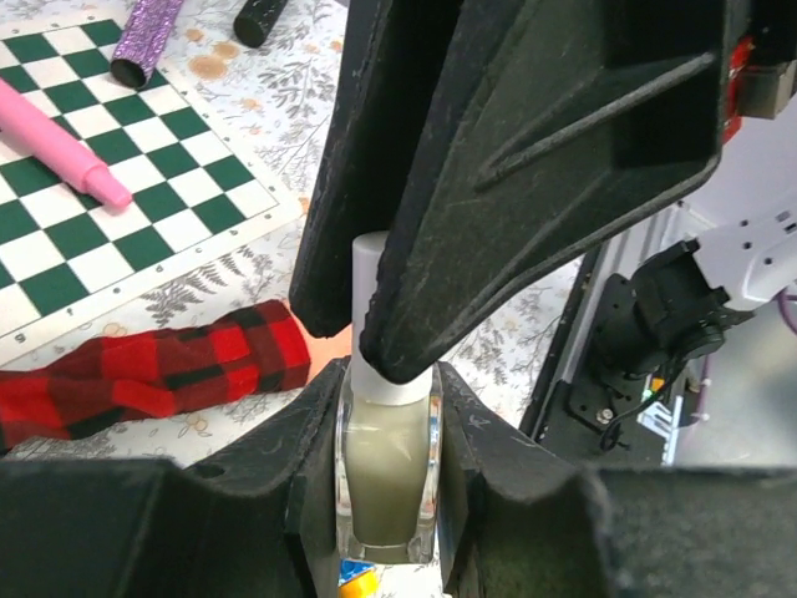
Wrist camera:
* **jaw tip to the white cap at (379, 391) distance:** 4.6 centimetres
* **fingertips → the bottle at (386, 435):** 4.8 centimetres
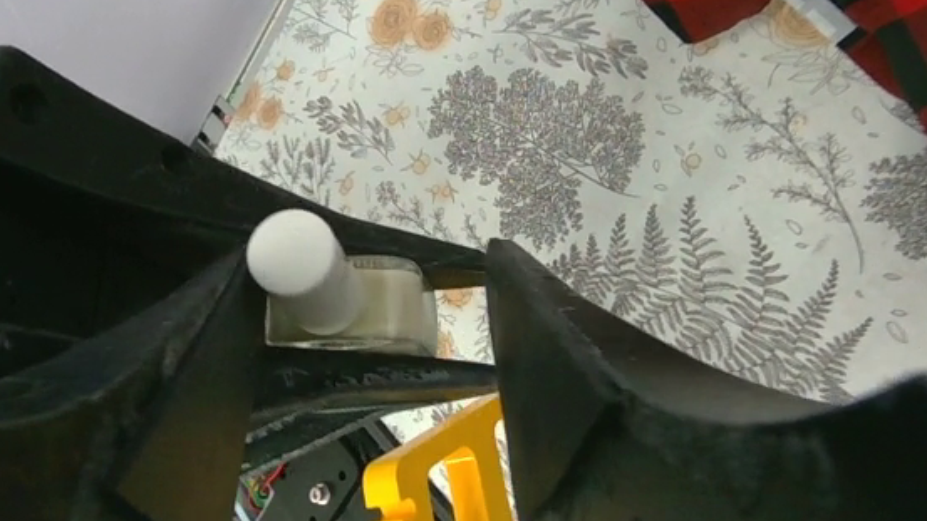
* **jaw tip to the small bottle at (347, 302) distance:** 1.2 centimetres
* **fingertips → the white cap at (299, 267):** 2.7 centimetres
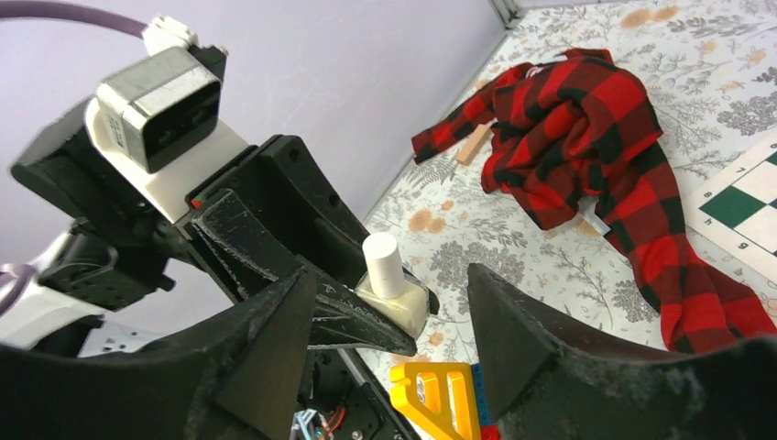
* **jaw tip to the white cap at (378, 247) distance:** 2.7 centimetres
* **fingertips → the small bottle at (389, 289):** 4.0 centimetres
